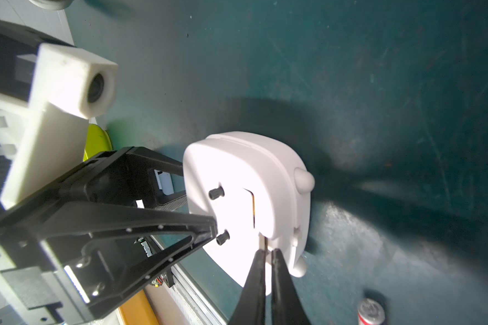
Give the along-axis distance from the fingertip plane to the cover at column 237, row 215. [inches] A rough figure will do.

1 inch

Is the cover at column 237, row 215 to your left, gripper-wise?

yes

